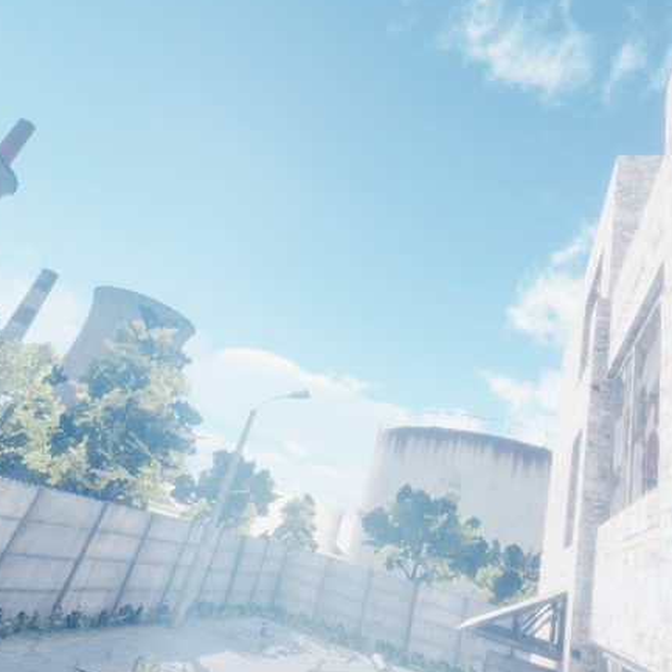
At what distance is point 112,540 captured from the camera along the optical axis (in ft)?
61.1

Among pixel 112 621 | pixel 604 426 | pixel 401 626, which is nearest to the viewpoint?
pixel 604 426

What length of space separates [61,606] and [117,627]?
2.19 m

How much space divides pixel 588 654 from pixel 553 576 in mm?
5565

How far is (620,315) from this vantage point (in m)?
6.66

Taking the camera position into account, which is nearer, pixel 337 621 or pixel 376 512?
pixel 337 621

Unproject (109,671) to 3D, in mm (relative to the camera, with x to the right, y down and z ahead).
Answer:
(-5781, 8676, 13522)

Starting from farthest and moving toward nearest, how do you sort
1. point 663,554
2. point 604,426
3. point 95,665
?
point 95,665, point 604,426, point 663,554

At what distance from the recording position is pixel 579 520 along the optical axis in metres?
6.51

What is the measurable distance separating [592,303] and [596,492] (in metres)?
6.23

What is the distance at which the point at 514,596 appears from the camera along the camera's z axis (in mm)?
31284

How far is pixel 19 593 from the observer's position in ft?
50.8

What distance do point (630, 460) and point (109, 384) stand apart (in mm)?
20200

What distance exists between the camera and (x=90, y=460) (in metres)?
19.6

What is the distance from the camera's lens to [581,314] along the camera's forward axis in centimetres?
1258

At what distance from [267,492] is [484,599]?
56.4ft

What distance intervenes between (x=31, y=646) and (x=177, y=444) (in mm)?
7232

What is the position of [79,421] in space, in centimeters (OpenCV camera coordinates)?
(-1224, 411, 2523)

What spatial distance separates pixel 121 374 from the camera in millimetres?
20381

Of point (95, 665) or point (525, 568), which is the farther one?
point (525, 568)

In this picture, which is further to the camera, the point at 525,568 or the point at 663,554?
the point at 525,568

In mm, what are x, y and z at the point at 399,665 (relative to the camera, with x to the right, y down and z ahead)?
(3321, 16471, 24949)

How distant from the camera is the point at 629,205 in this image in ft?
28.6
